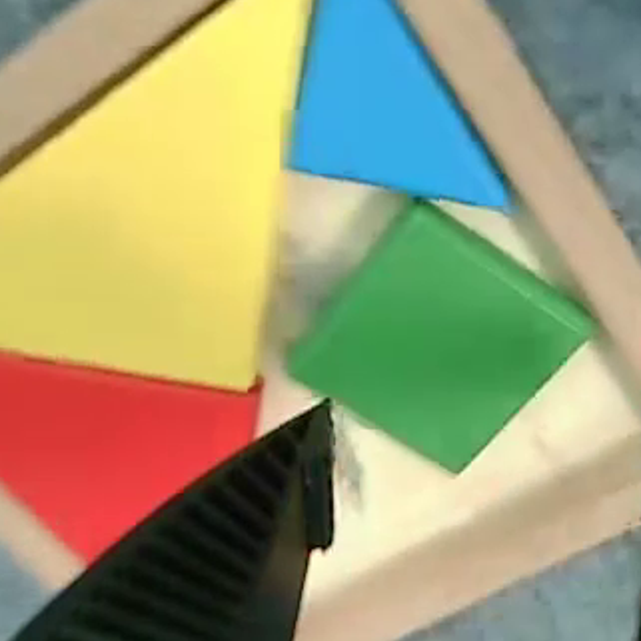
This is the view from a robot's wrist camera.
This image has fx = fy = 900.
Prompt: Imagine someone sliding the green square over to the red triangle near (92, 446). Right or left, in the image?
Response: left

Prompt: Which way along the image's horizontal axis does the yellow triangle near (120, 250) need to go to meet the light blue triangle near (382, 122)? Reply with left or right.
Response: right

Prompt: Which vertical direction in the image is the red triangle near (92, 446) from the light blue triangle near (382, 122)? Answer up or down.
Response: down

Prompt: Is the green square less wide than 0.9 inches? True or false?
Response: false

